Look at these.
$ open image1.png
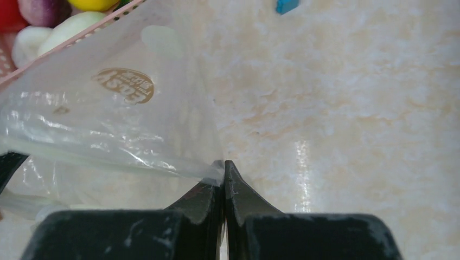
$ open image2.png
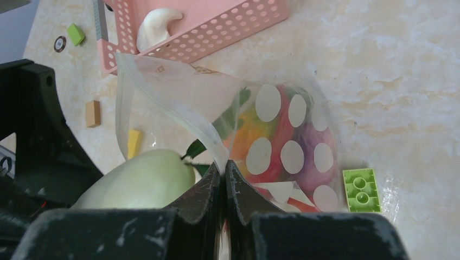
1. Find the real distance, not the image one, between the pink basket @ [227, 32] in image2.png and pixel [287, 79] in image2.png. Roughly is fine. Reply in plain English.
They're about 107 millimeters apart.
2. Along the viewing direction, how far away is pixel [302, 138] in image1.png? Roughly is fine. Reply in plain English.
It's 351 millimeters away.
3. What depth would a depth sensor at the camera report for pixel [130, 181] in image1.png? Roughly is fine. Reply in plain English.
371 millimeters.
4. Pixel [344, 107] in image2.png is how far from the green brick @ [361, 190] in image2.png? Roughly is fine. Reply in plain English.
It comes to 101 millimeters.
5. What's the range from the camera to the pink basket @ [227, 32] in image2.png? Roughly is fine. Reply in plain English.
Roughly 330 millimeters from the viewpoint.
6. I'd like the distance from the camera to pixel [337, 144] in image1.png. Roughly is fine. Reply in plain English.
Roughly 346 millimeters from the viewpoint.
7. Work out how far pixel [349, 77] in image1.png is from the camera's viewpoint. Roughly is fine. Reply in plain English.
It's about 350 millimeters away.
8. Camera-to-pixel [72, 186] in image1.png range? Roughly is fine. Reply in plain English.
About 379 millimeters.
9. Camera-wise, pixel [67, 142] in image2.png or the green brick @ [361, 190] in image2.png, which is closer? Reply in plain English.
Pixel [67, 142] in image2.png is nearer.
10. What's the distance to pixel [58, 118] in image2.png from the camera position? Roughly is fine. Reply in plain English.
Estimated at 167 millimeters.
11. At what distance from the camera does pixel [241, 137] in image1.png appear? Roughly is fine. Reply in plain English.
Maybe 359 millimeters.
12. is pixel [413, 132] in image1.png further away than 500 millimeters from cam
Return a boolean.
False
